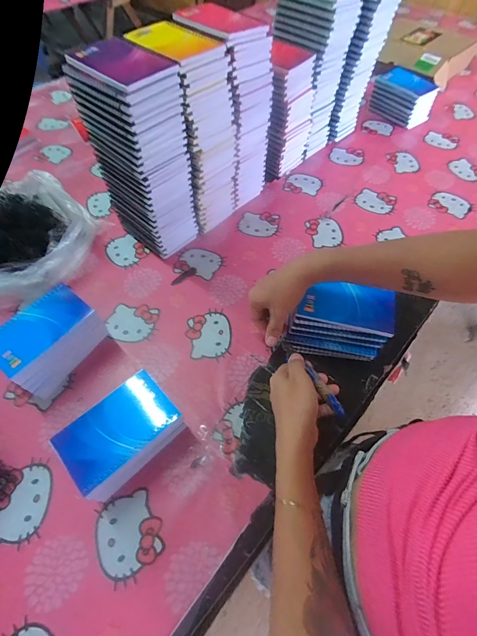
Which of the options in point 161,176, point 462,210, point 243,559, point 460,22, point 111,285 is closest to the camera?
point 243,559

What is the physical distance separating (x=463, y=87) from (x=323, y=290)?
1011mm

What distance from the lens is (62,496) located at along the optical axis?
0.408m

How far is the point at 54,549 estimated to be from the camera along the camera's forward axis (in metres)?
0.381

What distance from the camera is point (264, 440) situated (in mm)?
444

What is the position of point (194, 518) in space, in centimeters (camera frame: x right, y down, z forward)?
(-5.2, 23.8, 39.5)

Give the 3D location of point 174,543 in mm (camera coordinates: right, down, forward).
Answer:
(-74, 260, 381)

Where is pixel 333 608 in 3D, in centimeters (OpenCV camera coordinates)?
(7.9, 24.2, 27.5)

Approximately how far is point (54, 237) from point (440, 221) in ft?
2.507

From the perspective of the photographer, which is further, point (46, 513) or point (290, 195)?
point (290, 195)

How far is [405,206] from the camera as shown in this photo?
2.301 ft

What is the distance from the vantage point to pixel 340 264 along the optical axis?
1.273 ft

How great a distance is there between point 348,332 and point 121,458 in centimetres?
33.1

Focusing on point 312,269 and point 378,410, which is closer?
point 312,269

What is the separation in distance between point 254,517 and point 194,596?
9.8 centimetres

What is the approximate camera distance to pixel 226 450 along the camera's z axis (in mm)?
436

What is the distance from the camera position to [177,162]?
505mm

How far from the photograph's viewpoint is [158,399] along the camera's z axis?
41.1 cm

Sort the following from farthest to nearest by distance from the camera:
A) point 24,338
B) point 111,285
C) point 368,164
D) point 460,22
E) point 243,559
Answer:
1. point 460,22
2. point 368,164
3. point 111,285
4. point 24,338
5. point 243,559

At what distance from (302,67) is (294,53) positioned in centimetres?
2.7

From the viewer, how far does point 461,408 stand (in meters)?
1.371

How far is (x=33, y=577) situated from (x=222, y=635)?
3.180 ft

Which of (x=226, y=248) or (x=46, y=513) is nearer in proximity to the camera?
(x=46, y=513)
